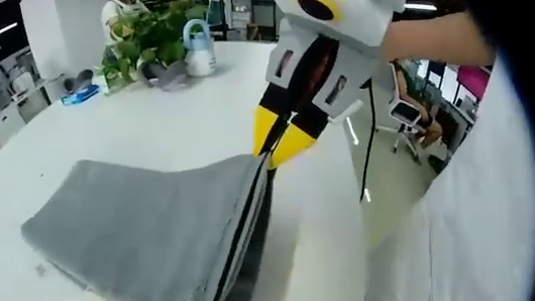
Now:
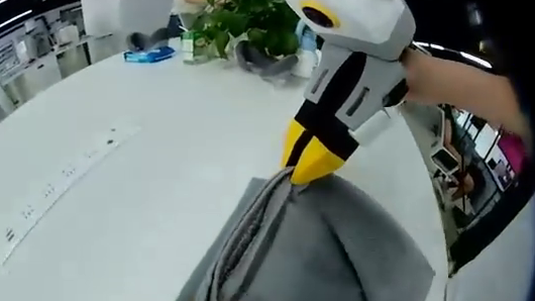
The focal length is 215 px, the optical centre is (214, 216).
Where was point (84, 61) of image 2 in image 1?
[44, 103]
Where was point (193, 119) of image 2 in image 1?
[93, 144]
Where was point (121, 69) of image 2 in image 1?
[59, 113]
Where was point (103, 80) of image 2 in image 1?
[45, 127]
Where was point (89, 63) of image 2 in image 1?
[49, 104]
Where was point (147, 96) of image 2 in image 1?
[70, 134]
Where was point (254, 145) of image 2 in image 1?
[128, 150]
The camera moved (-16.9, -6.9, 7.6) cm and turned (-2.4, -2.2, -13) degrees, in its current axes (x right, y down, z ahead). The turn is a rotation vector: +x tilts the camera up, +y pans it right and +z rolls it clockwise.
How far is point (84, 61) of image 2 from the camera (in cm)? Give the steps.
Match in image 1: (44, 103)
Lens distortion: too large to triangulate
Depth by eye ~ 246.6 cm
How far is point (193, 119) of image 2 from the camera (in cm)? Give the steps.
Match in image 1: (93, 144)
Lens distortion: too large to triangulate
Depth by eye ~ 31.6 cm
